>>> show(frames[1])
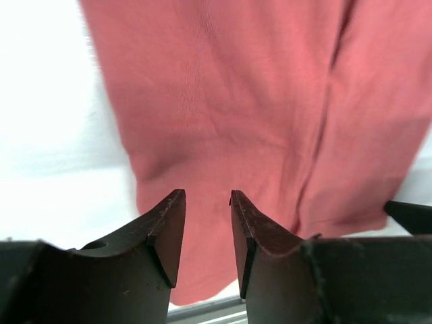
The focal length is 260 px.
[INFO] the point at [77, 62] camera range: 5.0 inches.
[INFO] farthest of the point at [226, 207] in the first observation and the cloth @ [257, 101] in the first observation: The point at [226, 207] in the first observation.
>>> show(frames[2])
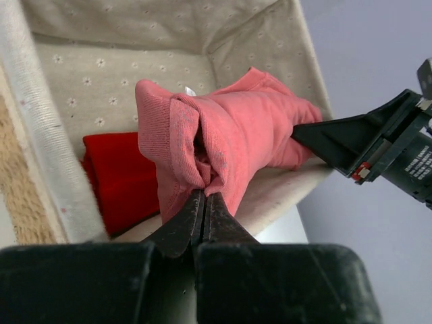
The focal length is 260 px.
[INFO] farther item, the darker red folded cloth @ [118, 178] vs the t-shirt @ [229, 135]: The darker red folded cloth.
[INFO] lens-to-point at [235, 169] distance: 6.1 inches.
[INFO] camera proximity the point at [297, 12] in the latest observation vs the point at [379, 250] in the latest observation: The point at [297, 12] in the latest observation.
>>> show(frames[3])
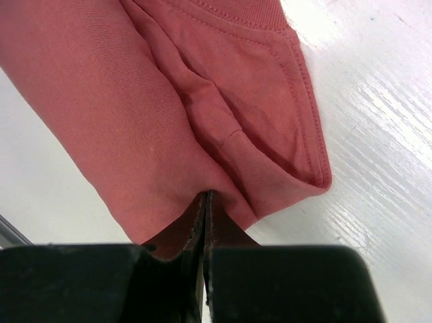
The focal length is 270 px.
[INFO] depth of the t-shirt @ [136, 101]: 5.4 inches.
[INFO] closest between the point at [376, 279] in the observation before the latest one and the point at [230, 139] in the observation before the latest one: The point at [230, 139] in the observation before the latest one.
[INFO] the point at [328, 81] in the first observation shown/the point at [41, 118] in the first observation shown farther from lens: The point at [328, 81] in the first observation shown.
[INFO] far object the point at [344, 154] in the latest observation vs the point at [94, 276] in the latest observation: The point at [344, 154] in the latest observation.
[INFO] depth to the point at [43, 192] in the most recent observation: 8.7 inches.
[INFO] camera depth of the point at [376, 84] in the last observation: 5.1 inches.
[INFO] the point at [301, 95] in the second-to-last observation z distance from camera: 14.5 inches.
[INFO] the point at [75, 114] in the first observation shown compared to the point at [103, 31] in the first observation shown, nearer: The point at [103, 31] in the first observation shown.
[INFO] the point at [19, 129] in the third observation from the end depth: 5.4 inches.
